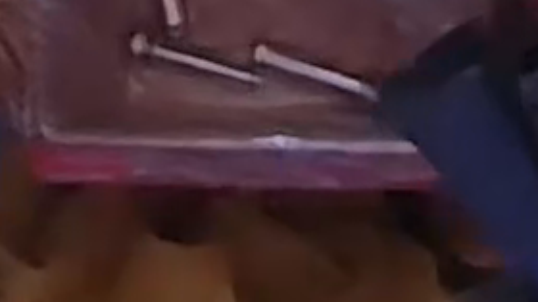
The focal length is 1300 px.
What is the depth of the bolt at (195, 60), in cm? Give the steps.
Opposite edges: (129, 43), (263, 80)
Actual span ≈ 5.7 cm
Span in the image = √((263 − 129)² + (80 − 43)²) = 139 px
Depth = focal length × actual span ÷ span in the image = 1300 × 5.7 ÷ 139 = 53.3 cm
